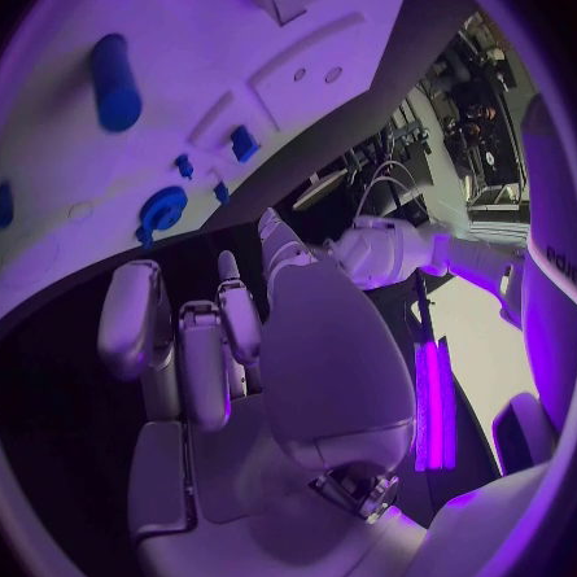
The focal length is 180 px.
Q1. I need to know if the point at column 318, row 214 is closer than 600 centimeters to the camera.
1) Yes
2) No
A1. 1

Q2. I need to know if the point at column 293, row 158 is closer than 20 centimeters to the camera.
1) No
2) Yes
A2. 1

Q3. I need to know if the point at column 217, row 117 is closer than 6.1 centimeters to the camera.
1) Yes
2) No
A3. 2

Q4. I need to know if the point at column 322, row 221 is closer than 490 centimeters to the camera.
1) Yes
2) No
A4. 1

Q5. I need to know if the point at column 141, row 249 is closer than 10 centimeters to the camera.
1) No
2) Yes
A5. 1

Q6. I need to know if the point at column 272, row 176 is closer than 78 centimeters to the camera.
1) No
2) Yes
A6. 2

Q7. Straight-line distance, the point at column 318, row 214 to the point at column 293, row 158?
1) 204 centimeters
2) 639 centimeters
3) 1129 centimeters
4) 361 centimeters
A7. 1

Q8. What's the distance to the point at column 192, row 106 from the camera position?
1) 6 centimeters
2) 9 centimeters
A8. 2

